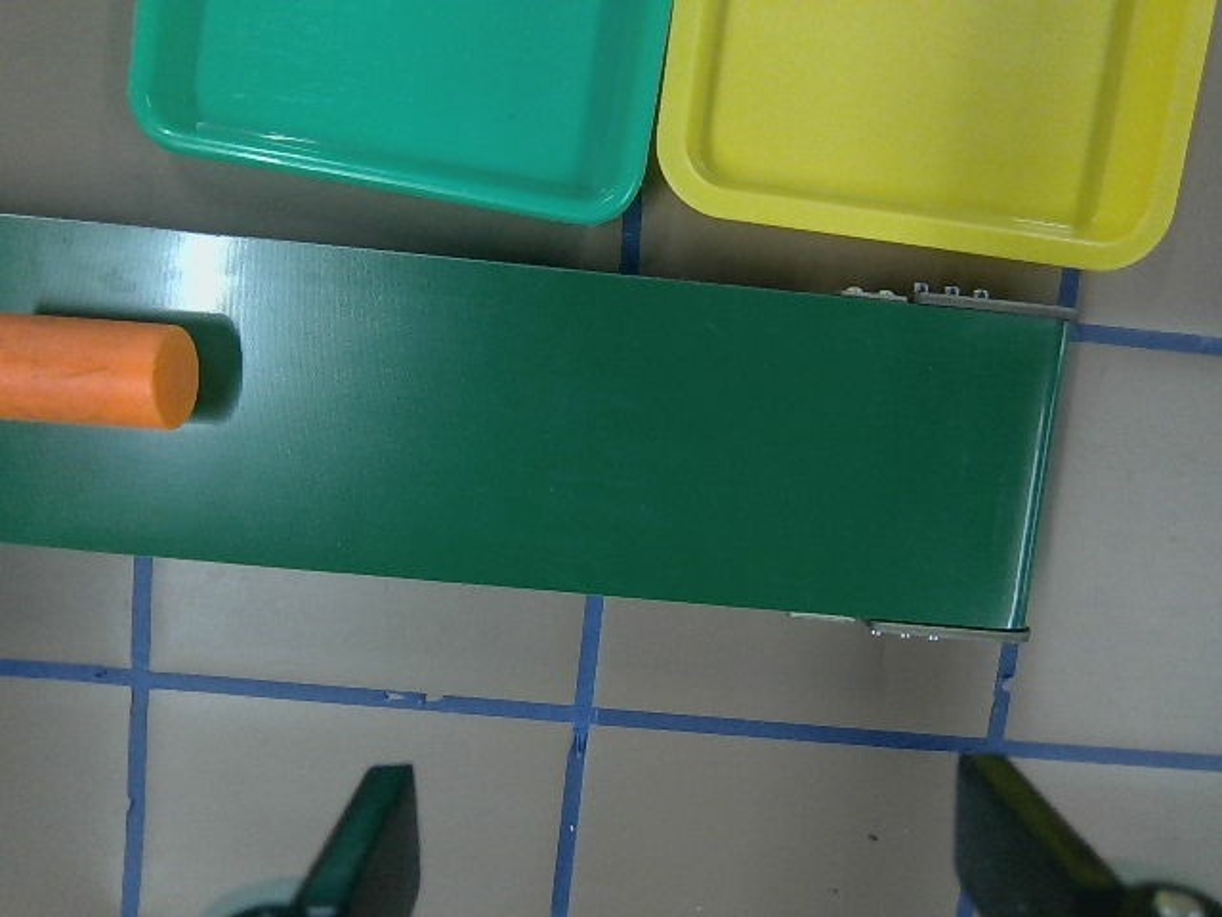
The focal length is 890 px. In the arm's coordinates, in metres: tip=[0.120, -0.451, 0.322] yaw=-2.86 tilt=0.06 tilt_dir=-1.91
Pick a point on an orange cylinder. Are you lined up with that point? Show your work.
Orange cylinder: at (69, 371)
Going straight down, the gripper lands at: (624, 545)
Offset right in the image ~ -0.233 m
Offset up in the image ~ 0.086 m
Image right, in the arm's axes = (cos(yaw), sin(yaw)) = (cos(-2.86), sin(-2.86)) = (-0.961, -0.278)
Image up, in the arm's axes = (-sin(yaw), cos(yaw)) = (0.278, -0.961)
Move = offset right * image right + offset up * image up = -0.233 * (-0.961, -0.278) + 0.086 * (0.278, -0.961) = (0.248, -0.018) m
Goal = tip + move = (0.120, -0.451) + (0.248, -0.018) = (0.368, -0.469) m
Length of the move = sqrt(0.248**2 + (-0.018)**2) = 0.249 m
Lined up (within 0.02 m)? 0.249 >= 0.02, so no
